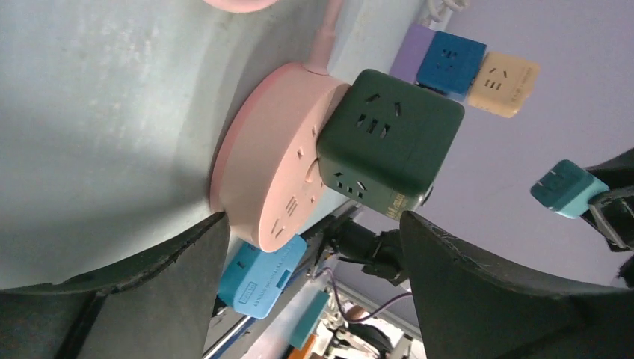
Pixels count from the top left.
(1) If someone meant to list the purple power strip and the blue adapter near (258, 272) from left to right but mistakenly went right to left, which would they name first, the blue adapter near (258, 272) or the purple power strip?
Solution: The purple power strip.
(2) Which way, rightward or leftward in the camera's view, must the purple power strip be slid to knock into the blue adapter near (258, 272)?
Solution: Leftward.
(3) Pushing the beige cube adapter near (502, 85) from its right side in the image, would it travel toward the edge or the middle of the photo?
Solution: The middle.
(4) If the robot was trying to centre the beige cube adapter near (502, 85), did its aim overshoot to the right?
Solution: No.
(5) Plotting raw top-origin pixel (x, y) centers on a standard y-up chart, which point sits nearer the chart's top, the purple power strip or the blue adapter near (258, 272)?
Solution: The blue adapter.
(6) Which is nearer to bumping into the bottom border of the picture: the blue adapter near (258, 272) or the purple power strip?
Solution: The blue adapter.
